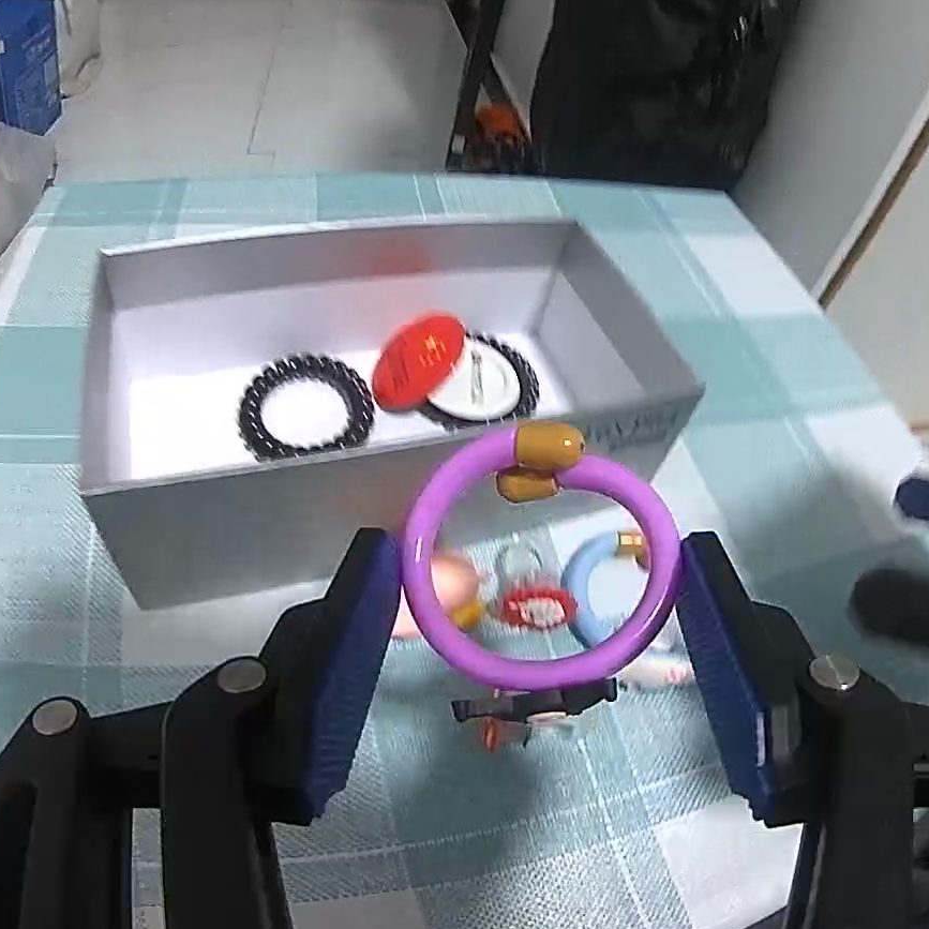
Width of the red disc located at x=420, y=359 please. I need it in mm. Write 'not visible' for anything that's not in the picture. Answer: That'd be about 44 millimeters.
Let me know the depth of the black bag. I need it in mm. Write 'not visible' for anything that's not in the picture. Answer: Roughly 464 millimeters from the viewpoint.
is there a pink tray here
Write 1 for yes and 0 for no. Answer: 0
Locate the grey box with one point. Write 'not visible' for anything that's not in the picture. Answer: x=279, y=514
